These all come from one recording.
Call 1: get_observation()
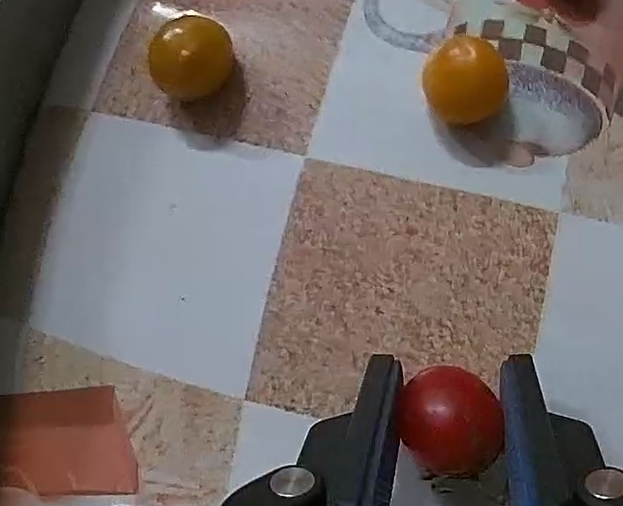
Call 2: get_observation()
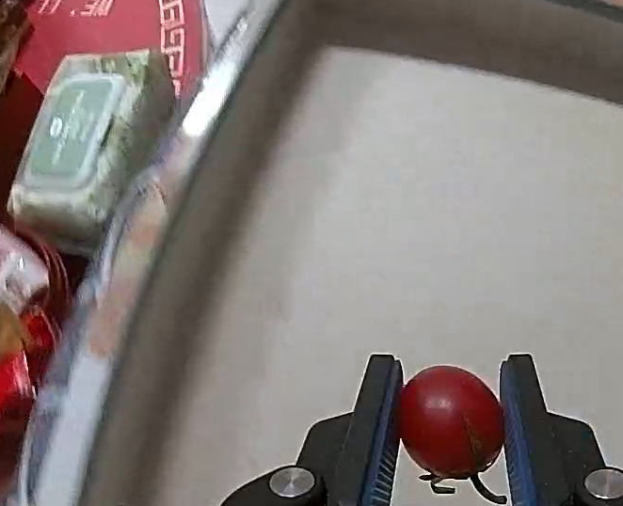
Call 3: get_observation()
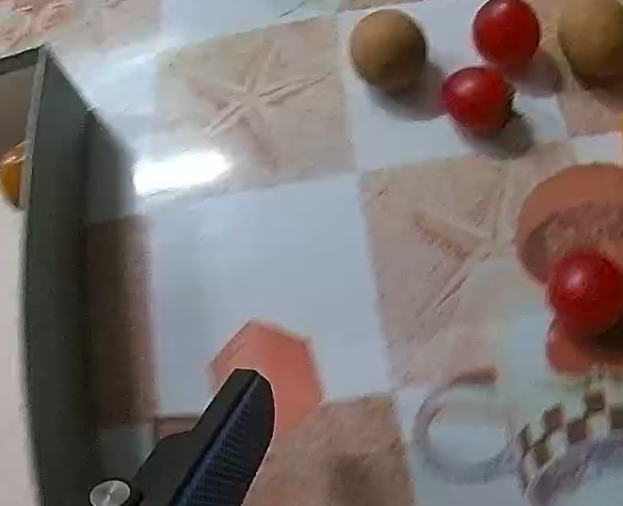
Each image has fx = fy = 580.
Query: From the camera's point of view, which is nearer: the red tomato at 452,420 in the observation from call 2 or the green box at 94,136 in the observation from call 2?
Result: The red tomato.
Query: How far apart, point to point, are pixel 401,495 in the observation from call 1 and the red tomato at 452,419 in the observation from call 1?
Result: 3.5 centimetres.
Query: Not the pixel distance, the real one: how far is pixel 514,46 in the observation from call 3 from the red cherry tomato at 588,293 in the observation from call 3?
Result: 7.9 centimetres.
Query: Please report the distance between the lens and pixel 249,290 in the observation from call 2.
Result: 19.4 centimetres.
